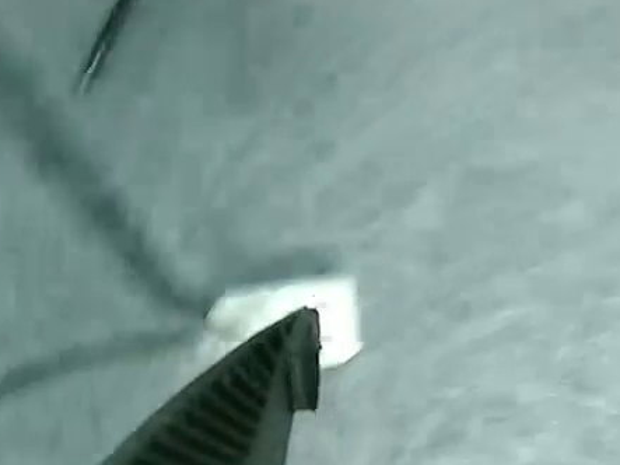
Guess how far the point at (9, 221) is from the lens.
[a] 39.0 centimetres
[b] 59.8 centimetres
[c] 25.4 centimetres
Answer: [c] 25.4 centimetres
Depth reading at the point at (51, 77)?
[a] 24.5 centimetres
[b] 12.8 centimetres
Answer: [a] 24.5 centimetres
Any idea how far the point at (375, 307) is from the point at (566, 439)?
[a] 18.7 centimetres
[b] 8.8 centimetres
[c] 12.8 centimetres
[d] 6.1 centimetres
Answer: [b] 8.8 centimetres
